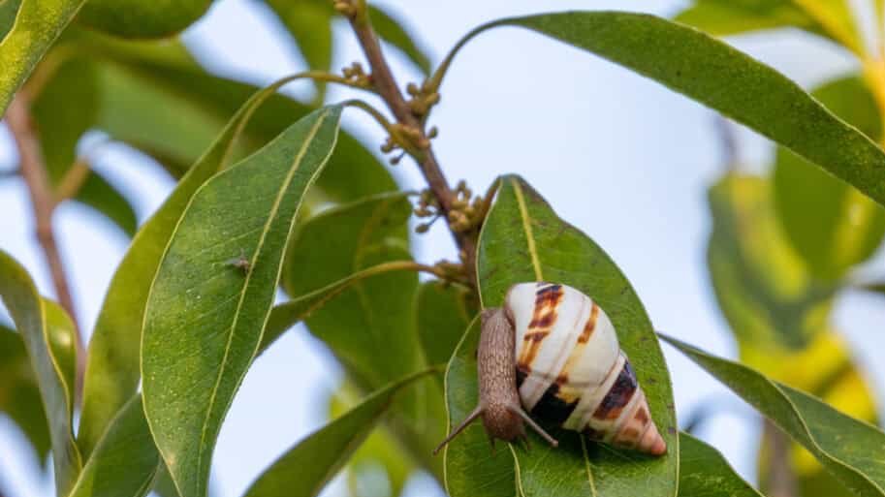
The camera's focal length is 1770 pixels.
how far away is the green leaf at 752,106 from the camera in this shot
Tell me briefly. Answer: 370 millimeters from the camera.
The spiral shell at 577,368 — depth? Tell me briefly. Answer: 344 millimeters from the camera.
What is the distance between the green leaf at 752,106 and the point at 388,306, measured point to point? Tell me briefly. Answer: Best guess: 131 millimeters.
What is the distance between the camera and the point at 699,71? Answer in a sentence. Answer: I'd say 375 millimeters.
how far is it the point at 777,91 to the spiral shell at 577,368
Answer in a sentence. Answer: That's roughly 73 millimeters.
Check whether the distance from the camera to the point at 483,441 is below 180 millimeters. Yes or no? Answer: No
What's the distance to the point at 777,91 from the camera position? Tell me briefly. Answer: Maybe 364 millimeters.
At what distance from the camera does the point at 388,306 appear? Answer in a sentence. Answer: I'd estimate 462 millimeters.
